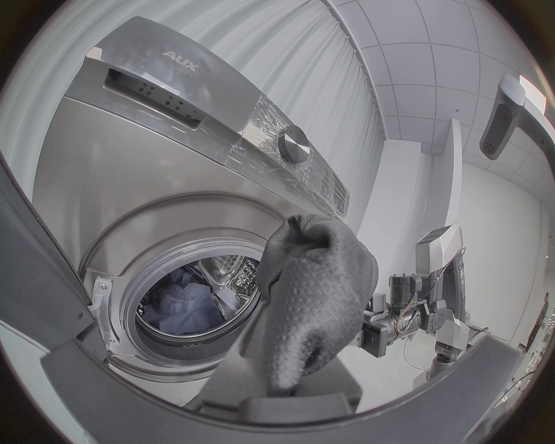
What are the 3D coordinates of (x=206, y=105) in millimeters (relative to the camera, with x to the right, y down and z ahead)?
(-73, -120, 123)

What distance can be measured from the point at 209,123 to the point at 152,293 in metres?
0.565

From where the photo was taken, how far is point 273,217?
0.256 meters

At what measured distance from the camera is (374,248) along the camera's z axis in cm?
213.7

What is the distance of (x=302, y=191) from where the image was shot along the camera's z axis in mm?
263

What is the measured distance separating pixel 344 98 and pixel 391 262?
2312 millimetres

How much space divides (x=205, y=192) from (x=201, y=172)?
2.4 cm

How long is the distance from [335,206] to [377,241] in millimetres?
2342

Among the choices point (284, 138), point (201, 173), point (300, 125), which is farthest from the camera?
point (300, 125)

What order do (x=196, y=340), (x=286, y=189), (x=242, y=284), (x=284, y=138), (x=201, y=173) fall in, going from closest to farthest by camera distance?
1. (x=201, y=173)
2. (x=284, y=138)
3. (x=286, y=189)
4. (x=196, y=340)
5. (x=242, y=284)

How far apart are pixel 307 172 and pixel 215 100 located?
181 mm

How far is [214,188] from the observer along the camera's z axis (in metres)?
0.168

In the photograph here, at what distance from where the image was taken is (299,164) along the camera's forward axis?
0.237 meters

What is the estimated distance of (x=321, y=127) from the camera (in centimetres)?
100.2

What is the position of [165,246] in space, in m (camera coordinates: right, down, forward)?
(-0.138, 0.030, 0.159)

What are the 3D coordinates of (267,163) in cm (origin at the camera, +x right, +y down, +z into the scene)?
(-1.3, -8.0, 20.0)

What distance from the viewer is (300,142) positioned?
21.2 centimetres

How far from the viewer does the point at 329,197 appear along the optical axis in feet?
1.058

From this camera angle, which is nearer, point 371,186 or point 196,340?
point 196,340

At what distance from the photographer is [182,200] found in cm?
15.7

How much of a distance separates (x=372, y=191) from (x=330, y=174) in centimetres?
257.3

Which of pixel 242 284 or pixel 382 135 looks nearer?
pixel 242 284

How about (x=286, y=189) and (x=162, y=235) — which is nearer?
(x=162, y=235)
